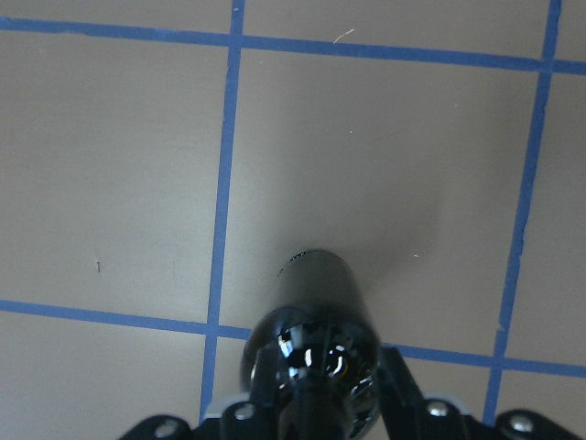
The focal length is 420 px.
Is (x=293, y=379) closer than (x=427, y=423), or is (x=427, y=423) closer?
(x=427, y=423)

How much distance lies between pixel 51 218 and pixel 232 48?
210 mm

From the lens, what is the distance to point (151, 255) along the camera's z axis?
0.360 meters

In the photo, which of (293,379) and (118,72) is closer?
(293,379)

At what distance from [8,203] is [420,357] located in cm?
37.5

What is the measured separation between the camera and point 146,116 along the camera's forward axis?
1.139 ft

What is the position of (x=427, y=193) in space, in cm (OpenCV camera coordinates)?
(10.4, -2.0, 34.0)

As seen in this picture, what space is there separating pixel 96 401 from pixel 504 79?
0.438 m

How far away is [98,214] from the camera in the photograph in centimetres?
35.9

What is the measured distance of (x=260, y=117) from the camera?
341mm

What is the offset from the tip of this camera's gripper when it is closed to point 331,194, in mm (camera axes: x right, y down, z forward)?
(16, -78, 184)

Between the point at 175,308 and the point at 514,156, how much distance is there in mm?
304

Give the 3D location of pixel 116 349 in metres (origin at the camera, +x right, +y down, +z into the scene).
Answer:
(-0.159, 0.115, 0.372)

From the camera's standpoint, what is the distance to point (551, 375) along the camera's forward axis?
1.148 feet

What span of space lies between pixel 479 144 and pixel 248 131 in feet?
0.601

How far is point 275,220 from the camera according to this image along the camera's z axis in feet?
1.148

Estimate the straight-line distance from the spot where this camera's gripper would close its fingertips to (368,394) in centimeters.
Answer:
1.9

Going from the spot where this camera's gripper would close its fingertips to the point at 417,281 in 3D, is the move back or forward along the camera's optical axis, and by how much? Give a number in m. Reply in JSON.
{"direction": "forward", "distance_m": 0.188}

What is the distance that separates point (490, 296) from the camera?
346 mm

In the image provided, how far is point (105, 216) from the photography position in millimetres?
359

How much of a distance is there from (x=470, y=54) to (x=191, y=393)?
14.28 inches

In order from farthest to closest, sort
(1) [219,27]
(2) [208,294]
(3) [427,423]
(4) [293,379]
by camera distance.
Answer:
1. (2) [208,294]
2. (1) [219,27]
3. (4) [293,379]
4. (3) [427,423]

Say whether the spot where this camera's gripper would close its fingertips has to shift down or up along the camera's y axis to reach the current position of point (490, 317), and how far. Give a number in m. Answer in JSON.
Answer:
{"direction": "down", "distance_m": 0.022}

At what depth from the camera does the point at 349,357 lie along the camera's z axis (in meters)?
0.169

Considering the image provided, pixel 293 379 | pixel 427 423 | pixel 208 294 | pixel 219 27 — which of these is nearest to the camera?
pixel 427 423

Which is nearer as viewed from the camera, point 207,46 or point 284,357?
point 284,357

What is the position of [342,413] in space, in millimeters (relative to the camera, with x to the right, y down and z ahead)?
(14, 61, 132)
